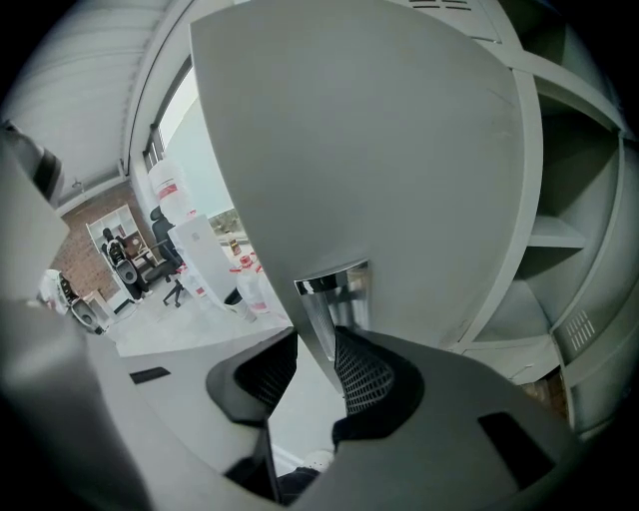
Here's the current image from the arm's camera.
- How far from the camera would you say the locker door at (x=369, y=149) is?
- 6.3 centimeters from the camera.
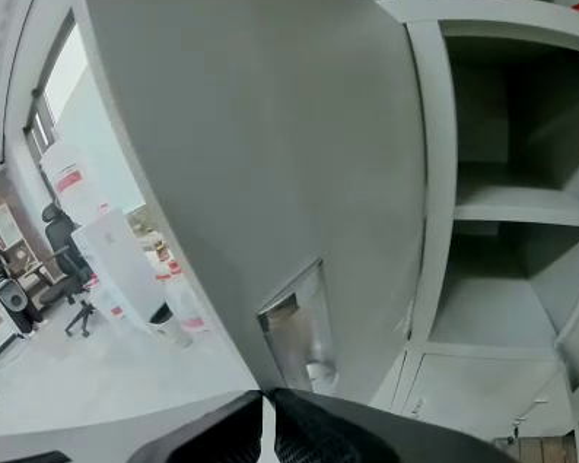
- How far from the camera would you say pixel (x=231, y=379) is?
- 85.1 centimeters from the camera.
